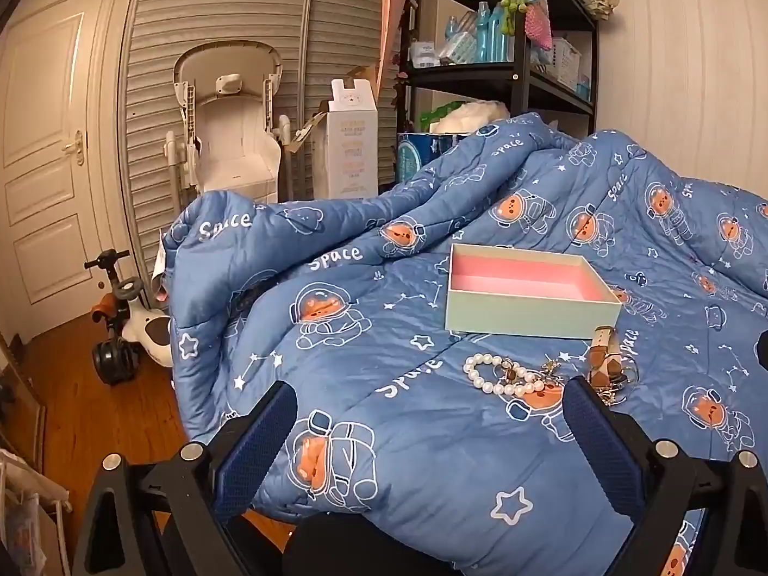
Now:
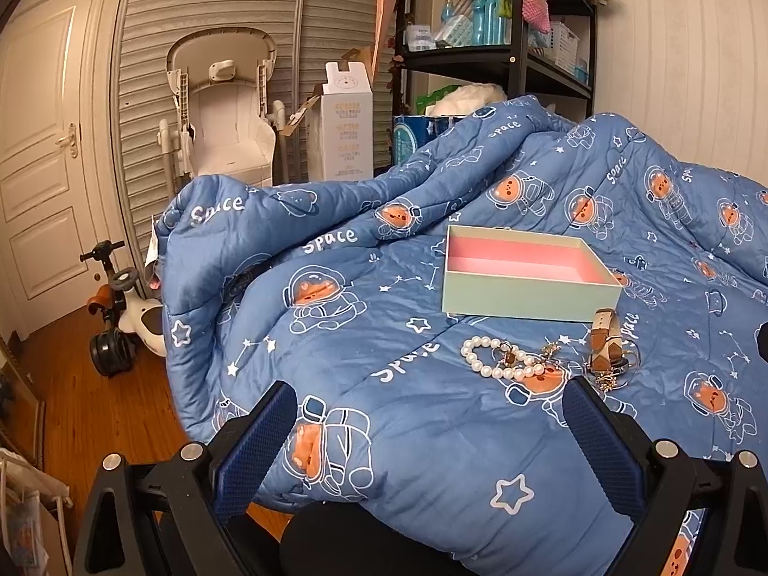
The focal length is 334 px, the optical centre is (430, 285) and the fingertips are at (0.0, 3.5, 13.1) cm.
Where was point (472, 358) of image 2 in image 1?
[474, 375]
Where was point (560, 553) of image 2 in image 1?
[557, 562]
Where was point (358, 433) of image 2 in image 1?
[363, 447]
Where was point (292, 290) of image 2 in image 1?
[298, 306]
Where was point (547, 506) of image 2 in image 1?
[545, 517]
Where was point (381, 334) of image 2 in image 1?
[386, 351]
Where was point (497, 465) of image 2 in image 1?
[497, 478]
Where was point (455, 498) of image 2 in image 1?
[456, 509]
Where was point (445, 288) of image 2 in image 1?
[448, 306]
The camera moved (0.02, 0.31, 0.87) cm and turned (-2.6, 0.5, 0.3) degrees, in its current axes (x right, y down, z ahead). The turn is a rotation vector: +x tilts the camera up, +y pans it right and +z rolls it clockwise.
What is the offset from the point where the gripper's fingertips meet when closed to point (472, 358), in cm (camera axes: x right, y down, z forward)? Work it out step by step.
Match in image 1: (474, 375)
Lens distortion: small
Corrected for the turn = (474, 375) rotated by (2.6, -0.5, -0.3) degrees = (471, 359)
Disparity in x = 471 − 472 = -1 px, too small to triangulate
Depth by eye ≈ 28.0 cm
Right of the camera ≈ 3.6 cm
Down from the camera ≈ 6.3 cm
From the fingertips = (right, down, depth) − fingertips = (3.6, 6.3, 28.0) − (0.0, 3.5, 13.1) = (3.6, 2.8, 14.9) cm
Would closing now pinch that exact spot? no
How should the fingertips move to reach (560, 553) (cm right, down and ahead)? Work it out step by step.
Match in image 1: (557, 562)
Lens distortion: too large to triangulate
Depth by eye ≈ 13.6 cm
Right of the camera ≈ 7.5 cm
Down from the camera ≈ 15.6 cm
From the fingertips = (right, down, depth) − fingertips = (7.5, 15.6, 13.6) − (0.0, 3.5, 13.1) = (7.5, 12.1, 0.5) cm
Would closing now pinch that exact spot? no
